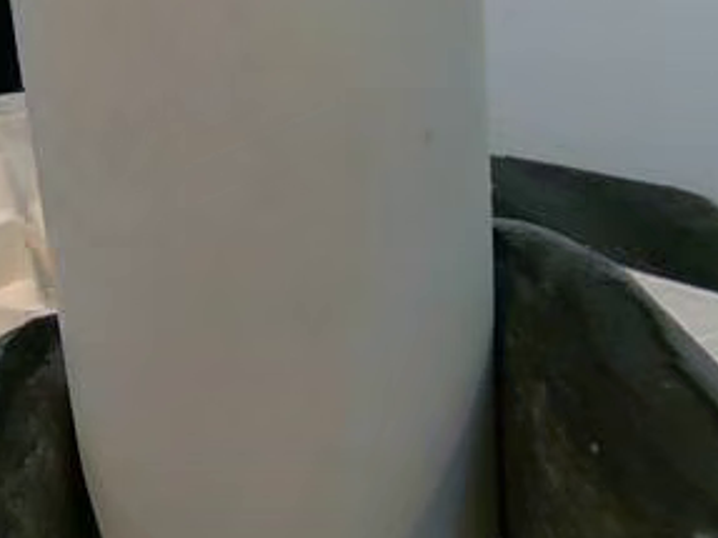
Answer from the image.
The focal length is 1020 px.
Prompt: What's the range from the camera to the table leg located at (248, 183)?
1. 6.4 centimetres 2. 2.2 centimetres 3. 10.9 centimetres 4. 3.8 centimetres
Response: 1. 6.4 centimetres

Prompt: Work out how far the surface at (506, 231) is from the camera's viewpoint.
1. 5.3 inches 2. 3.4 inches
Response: 2. 3.4 inches

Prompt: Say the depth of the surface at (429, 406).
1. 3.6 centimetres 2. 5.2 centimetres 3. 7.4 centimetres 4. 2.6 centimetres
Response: 3. 7.4 centimetres

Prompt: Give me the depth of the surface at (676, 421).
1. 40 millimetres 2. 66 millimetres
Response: 2. 66 millimetres

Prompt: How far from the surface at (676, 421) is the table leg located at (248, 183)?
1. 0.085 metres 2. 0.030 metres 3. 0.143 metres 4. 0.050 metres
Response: 2. 0.030 metres

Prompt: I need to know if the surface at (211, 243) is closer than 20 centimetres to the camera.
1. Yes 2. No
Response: 1. Yes

